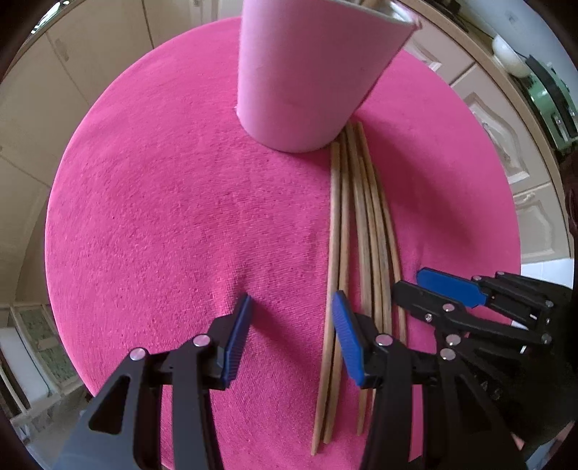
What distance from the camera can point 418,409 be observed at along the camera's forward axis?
0.12m

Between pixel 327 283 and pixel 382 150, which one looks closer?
pixel 327 283

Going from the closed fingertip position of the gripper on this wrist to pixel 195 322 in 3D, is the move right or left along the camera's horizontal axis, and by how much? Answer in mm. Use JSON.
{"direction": "left", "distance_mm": 52}

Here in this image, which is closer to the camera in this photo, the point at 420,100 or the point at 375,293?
the point at 375,293

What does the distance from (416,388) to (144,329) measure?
0.19m

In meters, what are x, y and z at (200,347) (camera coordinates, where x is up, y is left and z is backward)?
(-0.039, 0.033, -0.071)

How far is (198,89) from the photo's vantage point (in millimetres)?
131

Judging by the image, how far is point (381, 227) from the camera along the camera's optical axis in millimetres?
136

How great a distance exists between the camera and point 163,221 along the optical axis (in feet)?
0.37

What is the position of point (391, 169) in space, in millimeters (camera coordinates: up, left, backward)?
(54, -77, -151)

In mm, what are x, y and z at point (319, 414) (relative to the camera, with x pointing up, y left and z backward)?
(-108, -18, -107)

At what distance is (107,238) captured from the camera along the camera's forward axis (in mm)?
103

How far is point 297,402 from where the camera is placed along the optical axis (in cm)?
11.0

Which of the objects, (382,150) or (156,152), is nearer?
(156,152)

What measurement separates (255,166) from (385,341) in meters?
0.12

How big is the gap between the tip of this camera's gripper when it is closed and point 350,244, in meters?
0.05

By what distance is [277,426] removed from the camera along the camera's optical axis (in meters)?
0.10

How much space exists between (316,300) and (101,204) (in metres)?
0.15

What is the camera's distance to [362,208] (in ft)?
0.45

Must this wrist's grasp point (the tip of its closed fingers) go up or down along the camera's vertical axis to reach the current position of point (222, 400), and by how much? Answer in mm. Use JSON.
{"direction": "down", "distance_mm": 59}

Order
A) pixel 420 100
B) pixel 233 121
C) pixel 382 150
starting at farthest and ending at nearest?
pixel 420 100 → pixel 382 150 → pixel 233 121

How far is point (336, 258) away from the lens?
0.418ft

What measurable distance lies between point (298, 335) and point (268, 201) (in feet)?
0.26

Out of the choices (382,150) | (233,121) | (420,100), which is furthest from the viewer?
(420,100)

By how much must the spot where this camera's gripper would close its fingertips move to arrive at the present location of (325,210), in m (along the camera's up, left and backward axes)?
(0.053, -0.021, -0.002)

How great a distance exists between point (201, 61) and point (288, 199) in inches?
6.12
